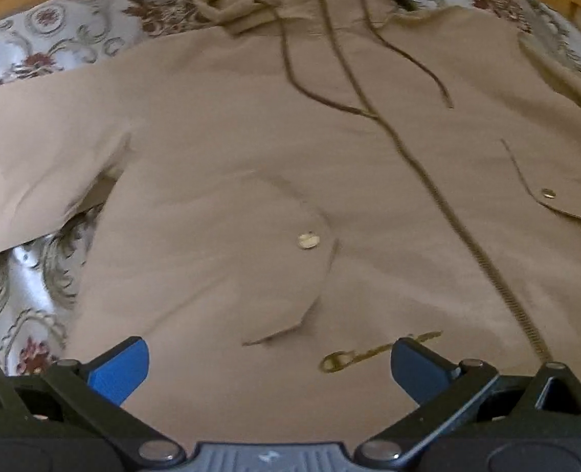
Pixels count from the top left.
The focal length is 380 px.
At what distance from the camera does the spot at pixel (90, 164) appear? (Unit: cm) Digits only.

29.6

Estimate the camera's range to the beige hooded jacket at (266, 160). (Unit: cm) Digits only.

33.1

